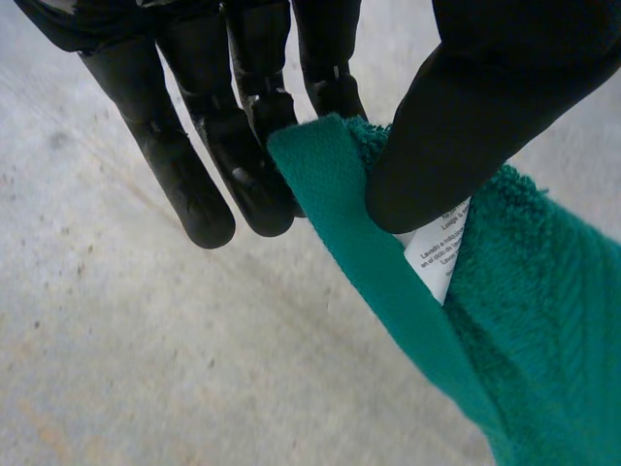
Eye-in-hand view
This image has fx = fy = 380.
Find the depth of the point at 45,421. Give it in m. 0.54
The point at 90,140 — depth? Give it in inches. 31
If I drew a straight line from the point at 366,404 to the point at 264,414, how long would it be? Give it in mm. 154
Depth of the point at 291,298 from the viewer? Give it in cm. 65
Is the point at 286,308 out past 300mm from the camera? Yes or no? yes
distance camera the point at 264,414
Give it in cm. 56
